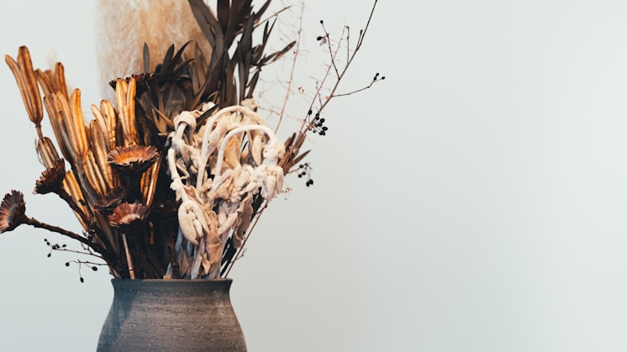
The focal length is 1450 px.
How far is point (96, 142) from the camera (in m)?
1.456
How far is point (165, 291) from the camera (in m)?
1.443
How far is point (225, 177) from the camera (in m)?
1.456
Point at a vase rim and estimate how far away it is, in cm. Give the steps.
Location: (169, 281)
Endpoints: (111, 280), (231, 280)
Span in the image = 231 − 111 = 120 px
Actual span ≈ 12.0 cm
Depth = focal length × actual span ÷ span in the image = 1450 × 12.0 ÷ 120 = 145.0 cm
